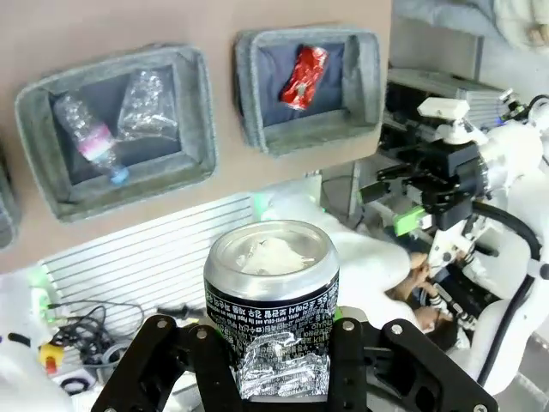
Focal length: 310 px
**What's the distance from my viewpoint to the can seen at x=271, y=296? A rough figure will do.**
Roughly 4 inches from the viewpoint.

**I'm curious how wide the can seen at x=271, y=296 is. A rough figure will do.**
Around 2 inches across.

